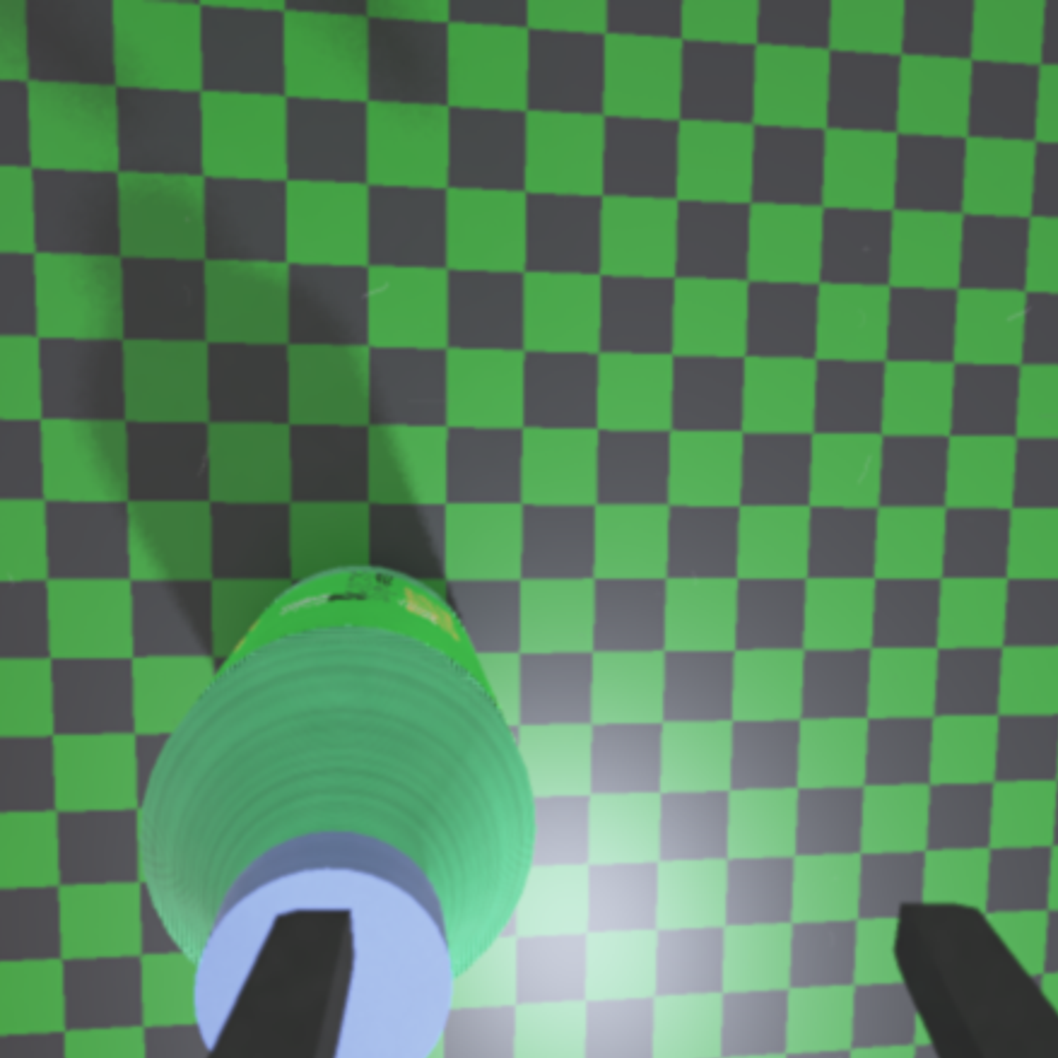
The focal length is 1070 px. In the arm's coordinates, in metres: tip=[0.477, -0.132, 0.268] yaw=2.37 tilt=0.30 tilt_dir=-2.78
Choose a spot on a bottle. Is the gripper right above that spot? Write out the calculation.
Bottle: pixel (345, 765)
Spot straight below the gripper: (471, 624)
Gap right in the image ≈ -0.030 m
Gap up in the image ≈ 0.003 m
Image right, in the arm's axes = (cos(yaw), sin(yaw)) = (cos(2.37), sin(2.37)) = (-0.717, 0.697)
Image up, in the arm's axes = (-sin(yaw), cos(yaw)) = (-0.697, -0.717)
Move = gap right × image right + gap up × image up = -0.030 × (-0.717, 0.697) + 0.003 × (-0.697, -0.717) = (0.019, -0.023) m
Goal = tip + move = (0.477, -0.132) + (0.019, -0.023) = (0.496, -0.155) m
Length of the move = √(0.019² + (-0.023)²) = 0.030 m
Lined up (within 0.02 m)? 0.030 ≥ 0.02, so no
